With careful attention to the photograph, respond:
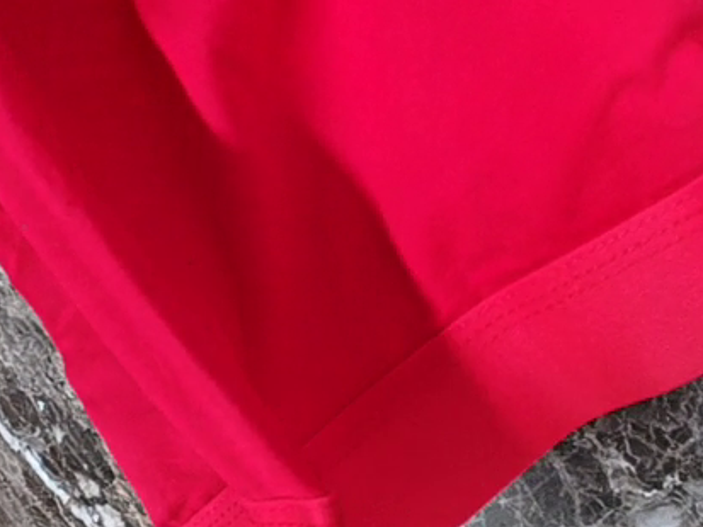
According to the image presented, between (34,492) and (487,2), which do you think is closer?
(487,2)

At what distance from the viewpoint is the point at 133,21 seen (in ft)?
0.395

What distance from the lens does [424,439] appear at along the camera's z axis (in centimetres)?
11.0

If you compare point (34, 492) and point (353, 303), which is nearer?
point (353, 303)

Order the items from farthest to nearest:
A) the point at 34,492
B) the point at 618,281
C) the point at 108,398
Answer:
1. the point at 34,492
2. the point at 108,398
3. the point at 618,281

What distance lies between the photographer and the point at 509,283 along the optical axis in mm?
107

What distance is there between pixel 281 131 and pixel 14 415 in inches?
5.69

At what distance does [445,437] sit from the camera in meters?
0.110

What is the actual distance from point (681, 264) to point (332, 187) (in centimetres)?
6.9

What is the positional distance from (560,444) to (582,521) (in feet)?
0.070

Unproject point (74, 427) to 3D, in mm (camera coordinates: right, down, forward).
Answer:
(-89, 52, 168)

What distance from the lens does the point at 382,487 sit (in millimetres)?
108

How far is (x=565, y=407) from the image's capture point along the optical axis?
0.107m

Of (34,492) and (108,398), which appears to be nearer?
(108,398)

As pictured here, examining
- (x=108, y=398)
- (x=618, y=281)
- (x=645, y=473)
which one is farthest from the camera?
(x=108, y=398)

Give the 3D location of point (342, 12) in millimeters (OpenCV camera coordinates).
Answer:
(-2, -52, 113)

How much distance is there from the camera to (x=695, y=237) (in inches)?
3.51

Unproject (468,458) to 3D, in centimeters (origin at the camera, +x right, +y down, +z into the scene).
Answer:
(2.3, 3.8, 11.0)

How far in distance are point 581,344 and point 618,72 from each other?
0.050 metres

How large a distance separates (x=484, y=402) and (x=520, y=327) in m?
0.017

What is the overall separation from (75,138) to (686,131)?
4.56 inches

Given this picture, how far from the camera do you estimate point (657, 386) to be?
0.100 meters

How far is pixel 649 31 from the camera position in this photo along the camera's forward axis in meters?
0.088
